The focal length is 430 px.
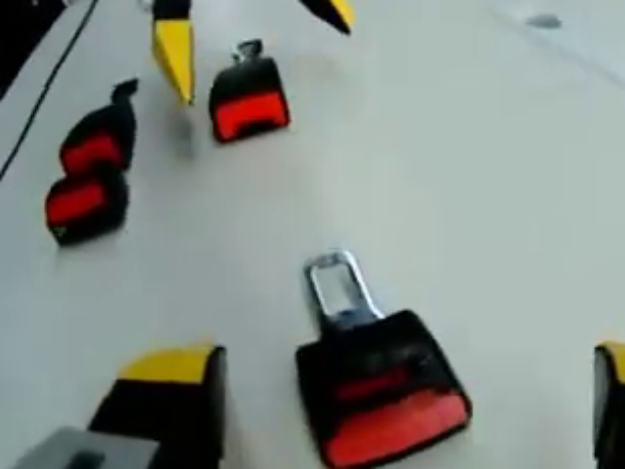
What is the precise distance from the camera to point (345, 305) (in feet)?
0.574

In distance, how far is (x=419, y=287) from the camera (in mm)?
177

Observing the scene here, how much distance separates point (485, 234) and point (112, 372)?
0.184 m

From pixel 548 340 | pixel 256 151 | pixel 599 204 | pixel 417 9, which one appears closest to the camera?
pixel 548 340

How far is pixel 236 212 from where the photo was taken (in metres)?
0.227

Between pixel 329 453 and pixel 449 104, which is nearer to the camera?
pixel 329 453

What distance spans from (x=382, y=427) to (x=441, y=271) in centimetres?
8.0

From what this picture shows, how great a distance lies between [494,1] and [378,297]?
364 millimetres

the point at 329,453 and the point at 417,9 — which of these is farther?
the point at 417,9

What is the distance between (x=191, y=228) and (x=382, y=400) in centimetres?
14.2

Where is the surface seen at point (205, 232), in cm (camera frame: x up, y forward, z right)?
(0.0, 22.2, -5.6)

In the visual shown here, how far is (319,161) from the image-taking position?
0.796ft

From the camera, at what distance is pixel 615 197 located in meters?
0.180

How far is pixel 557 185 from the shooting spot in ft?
0.639

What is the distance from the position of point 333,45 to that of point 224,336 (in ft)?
0.879

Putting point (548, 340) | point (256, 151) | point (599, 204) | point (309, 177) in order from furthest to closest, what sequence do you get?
point (256, 151)
point (309, 177)
point (599, 204)
point (548, 340)

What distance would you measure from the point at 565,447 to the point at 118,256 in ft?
0.744

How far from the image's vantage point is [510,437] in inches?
5.03

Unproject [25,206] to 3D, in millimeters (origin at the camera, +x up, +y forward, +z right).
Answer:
(11, 275, -222)

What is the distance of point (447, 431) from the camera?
0.121m

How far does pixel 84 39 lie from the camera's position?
0.541 meters

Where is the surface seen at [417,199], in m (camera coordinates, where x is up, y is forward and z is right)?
(0.017, 0.208, 0.052)
